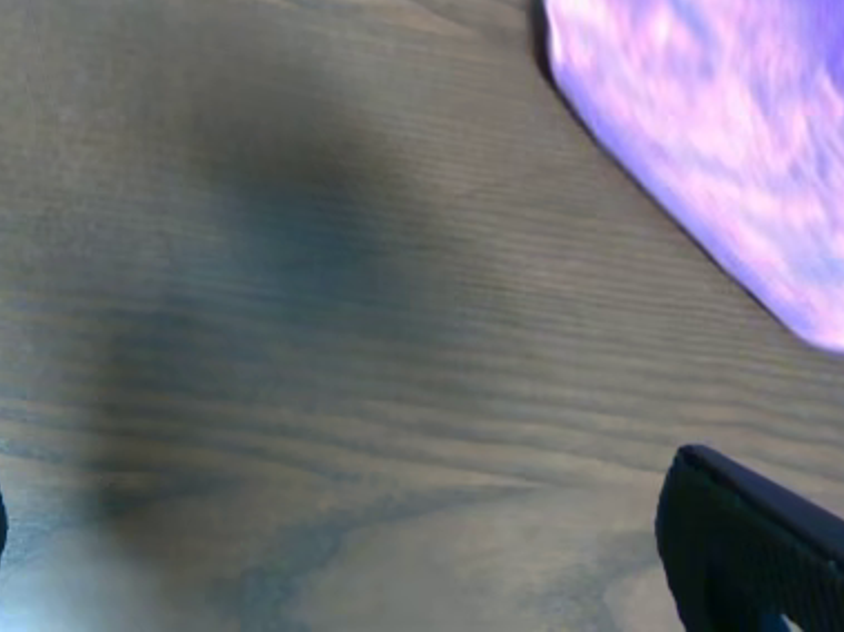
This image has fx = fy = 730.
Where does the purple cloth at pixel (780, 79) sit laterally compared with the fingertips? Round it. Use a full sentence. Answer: For the fingers to line up with the purple cloth at pixel (780, 79), the hand should shift 22 centimetres to the right.
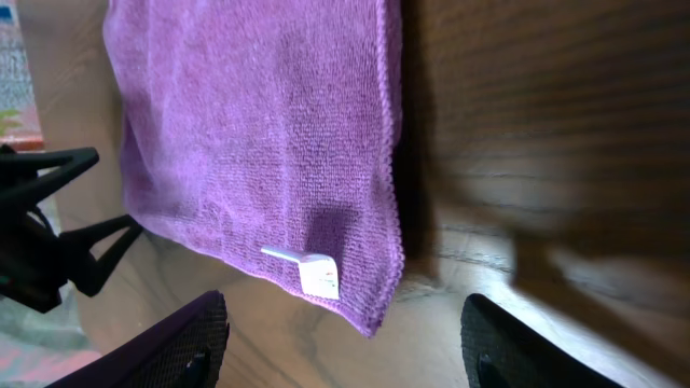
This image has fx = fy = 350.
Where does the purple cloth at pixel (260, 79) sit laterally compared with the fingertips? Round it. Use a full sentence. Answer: For the fingers to line up with the purple cloth at pixel (260, 79), the hand should shift 4 centimetres to the left.
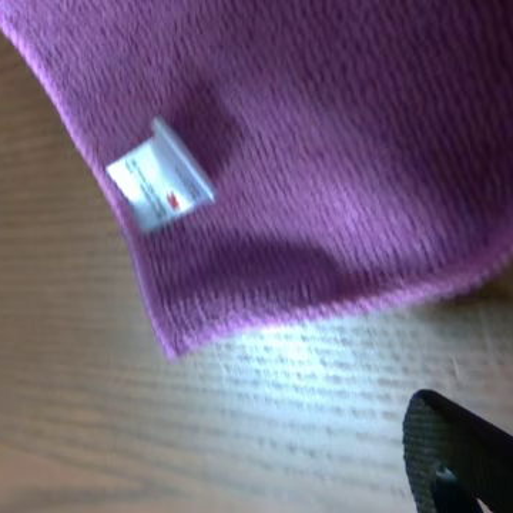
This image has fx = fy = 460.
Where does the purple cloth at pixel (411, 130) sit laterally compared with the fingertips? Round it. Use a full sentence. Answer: For the fingers to line up with the purple cloth at pixel (411, 130), the hand should shift 4 centimetres to the right.
